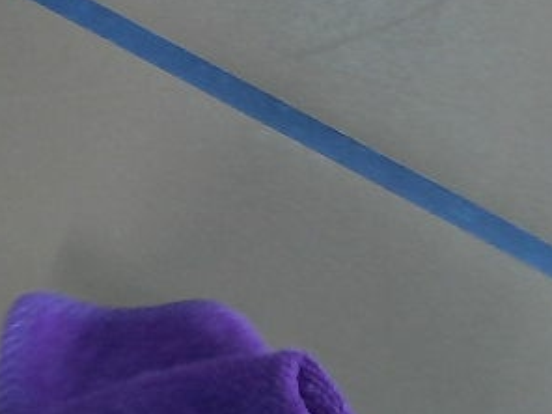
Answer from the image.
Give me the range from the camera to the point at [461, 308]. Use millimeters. I'd estimate 283 mm.
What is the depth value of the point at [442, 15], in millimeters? The point at [442, 15] sits about 305 mm away.
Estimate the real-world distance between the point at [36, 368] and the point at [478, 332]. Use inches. Best guess: 5.5 in.
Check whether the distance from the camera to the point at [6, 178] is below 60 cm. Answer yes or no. Yes.
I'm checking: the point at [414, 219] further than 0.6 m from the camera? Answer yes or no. No.
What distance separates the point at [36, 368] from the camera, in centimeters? That's 25.0 cm.
